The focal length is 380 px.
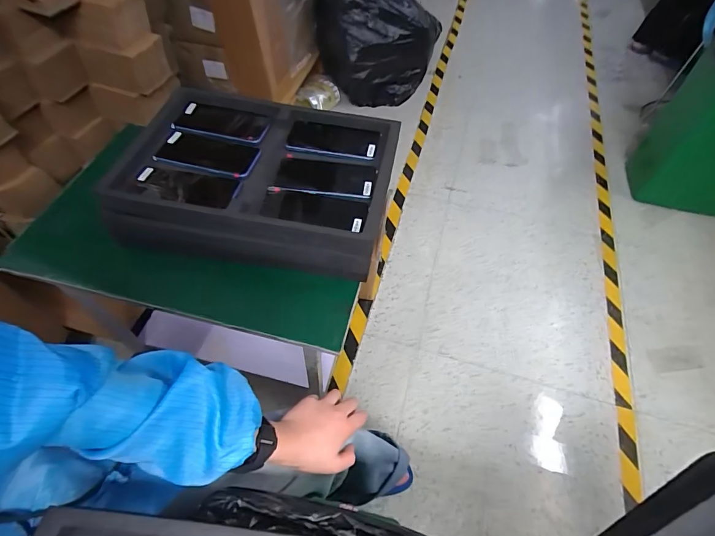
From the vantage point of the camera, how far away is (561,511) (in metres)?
0.887

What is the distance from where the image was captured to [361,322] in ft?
3.680

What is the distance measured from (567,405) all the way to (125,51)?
1366 mm

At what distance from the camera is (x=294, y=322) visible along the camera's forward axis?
0.651 m

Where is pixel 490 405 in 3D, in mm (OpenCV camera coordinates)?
(349, 362, 1010)

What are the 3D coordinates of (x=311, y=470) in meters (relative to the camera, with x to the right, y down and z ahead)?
(-0.055, 0.241, 0.457)

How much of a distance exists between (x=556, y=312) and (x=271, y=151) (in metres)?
0.955

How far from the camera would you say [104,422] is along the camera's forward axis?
0.307m

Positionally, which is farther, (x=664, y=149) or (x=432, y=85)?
(x=432, y=85)

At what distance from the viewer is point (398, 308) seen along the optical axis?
45.27 inches

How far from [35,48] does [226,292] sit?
69.3 centimetres

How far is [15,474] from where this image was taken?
402 millimetres

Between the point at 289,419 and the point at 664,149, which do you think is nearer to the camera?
the point at 289,419

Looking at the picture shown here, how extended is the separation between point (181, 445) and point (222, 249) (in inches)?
12.56

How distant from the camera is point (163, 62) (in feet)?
2.881

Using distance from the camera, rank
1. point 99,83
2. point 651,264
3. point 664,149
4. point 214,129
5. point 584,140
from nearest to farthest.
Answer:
1. point 214,129
2. point 99,83
3. point 651,264
4. point 664,149
5. point 584,140

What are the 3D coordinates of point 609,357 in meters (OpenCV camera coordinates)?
(0.714, 0.253, 1.090)

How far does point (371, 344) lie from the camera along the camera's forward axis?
109.1cm

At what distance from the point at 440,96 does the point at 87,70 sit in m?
1.422

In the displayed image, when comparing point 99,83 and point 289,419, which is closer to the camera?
point 289,419

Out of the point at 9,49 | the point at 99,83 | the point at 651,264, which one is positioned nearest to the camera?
the point at 9,49

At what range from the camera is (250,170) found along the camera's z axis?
2.075ft

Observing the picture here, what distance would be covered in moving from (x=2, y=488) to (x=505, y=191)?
147.4cm
